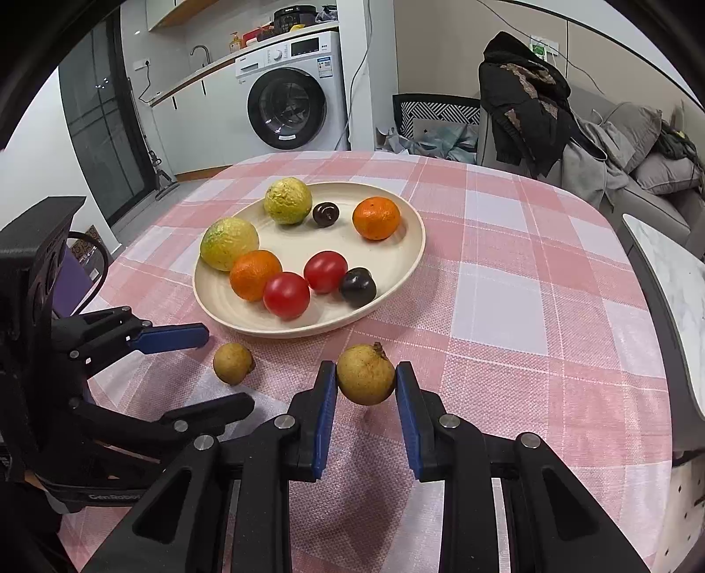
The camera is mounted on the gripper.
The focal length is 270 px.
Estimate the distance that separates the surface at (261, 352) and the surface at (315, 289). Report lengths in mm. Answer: ~57 mm.
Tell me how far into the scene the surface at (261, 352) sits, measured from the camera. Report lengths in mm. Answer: ~171 mm.
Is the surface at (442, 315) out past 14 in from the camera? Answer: No.
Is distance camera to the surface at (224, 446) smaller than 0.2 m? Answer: Yes.
